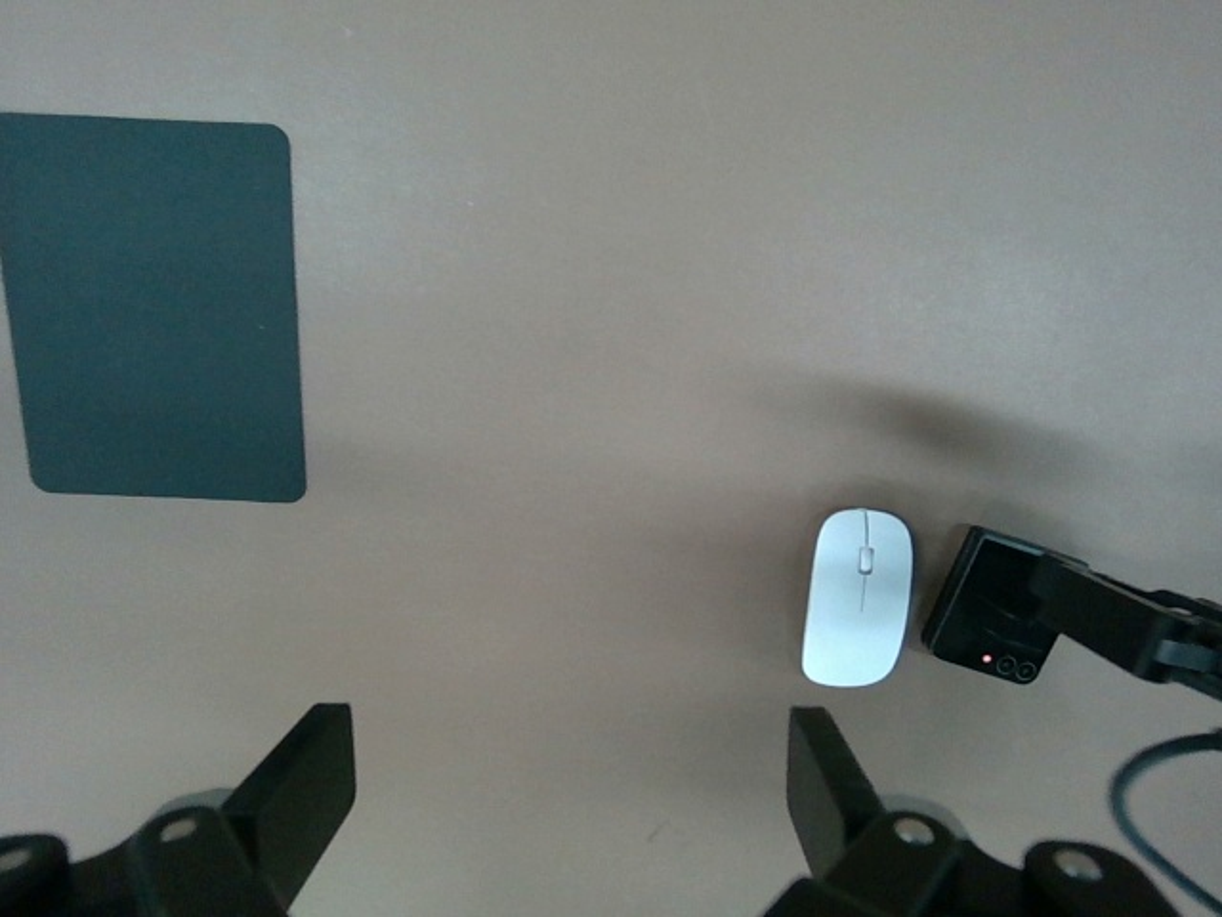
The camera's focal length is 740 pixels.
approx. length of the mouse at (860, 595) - 11.0 centimeters
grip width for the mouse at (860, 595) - 6.0 centimeters
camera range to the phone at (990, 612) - 43.4 centimeters
